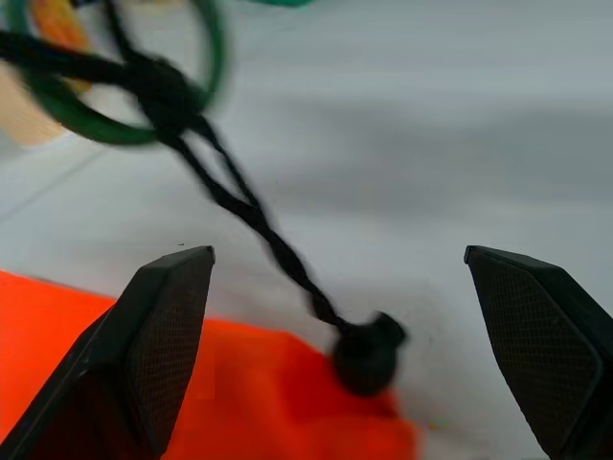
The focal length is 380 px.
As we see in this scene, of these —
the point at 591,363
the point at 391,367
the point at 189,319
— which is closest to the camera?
the point at 591,363

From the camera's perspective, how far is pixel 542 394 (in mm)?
69

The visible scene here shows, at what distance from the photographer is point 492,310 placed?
0.090 meters

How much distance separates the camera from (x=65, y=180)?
274 millimetres

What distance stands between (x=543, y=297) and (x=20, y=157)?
37.2 cm

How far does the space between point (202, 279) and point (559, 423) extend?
80mm

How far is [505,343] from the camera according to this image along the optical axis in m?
0.084

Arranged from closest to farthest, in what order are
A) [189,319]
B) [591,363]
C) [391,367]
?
1. [591,363]
2. [189,319]
3. [391,367]

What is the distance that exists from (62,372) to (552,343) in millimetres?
82

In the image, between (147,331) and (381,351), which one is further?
(381,351)

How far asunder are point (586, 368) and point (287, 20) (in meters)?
0.465

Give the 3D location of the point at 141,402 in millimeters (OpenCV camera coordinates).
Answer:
(-27, 28, 61)

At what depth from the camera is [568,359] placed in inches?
2.48

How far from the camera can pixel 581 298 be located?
0.067 m

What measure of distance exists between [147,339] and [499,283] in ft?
0.248

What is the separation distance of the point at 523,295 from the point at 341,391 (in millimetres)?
64

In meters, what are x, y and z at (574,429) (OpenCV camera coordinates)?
(0.045, 0.033, 0.062)

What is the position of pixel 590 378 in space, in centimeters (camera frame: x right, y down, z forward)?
(4.4, 2.3, 5.8)

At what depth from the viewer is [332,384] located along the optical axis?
4.62 inches

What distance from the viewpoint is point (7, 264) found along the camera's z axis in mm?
219

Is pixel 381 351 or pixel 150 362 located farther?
pixel 381 351

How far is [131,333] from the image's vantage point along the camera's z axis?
0.061m

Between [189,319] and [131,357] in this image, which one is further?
[189,319]
